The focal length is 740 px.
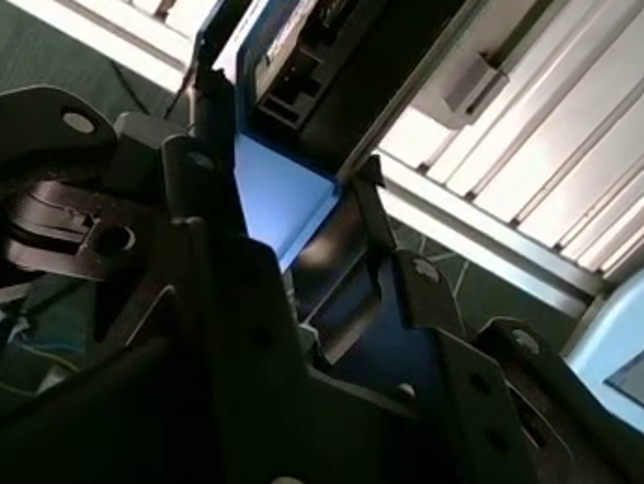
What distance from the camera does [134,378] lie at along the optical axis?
0.079 metres

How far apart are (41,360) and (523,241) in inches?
49.53

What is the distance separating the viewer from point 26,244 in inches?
4.01

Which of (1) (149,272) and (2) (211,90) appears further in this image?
(2) (211,90)

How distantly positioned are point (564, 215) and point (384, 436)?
466mm

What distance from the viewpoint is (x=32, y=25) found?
1.209 m

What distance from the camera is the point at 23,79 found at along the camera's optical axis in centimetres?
125.8

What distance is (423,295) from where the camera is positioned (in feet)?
0.394

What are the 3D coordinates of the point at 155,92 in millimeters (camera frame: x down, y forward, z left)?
(-272, 1300, 301)

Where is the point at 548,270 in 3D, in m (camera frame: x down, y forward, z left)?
(0.020, 0.559, -0.161)

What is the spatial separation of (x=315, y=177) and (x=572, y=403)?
5.8 cm

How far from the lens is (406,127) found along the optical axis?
481mm

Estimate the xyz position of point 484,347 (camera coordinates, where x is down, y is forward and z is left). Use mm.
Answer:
(17, 126, -26)

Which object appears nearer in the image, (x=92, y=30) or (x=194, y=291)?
(x=194, y=291)

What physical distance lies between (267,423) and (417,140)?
42.6cm

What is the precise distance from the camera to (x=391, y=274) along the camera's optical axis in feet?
0.405

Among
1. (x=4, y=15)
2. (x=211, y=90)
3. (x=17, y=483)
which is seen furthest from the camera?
(x=4, y=15)

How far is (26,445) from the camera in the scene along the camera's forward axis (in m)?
0.065

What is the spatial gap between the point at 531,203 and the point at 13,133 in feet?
1.523

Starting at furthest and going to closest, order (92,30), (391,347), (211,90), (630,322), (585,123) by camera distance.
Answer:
(630,322) → (585,123) → (92,30) → (211,90) → (391,347)

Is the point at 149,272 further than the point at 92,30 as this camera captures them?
No

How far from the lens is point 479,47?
446mm
